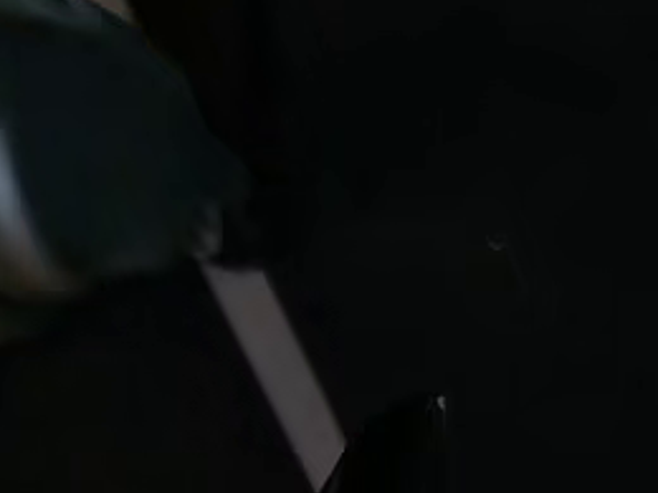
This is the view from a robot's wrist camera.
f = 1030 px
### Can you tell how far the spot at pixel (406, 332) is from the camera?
About 61.5 cm.

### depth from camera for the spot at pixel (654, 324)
Roughly 60.6 cm from the viewpoint.

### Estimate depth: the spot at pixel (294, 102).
The depth is 58.7 cm.

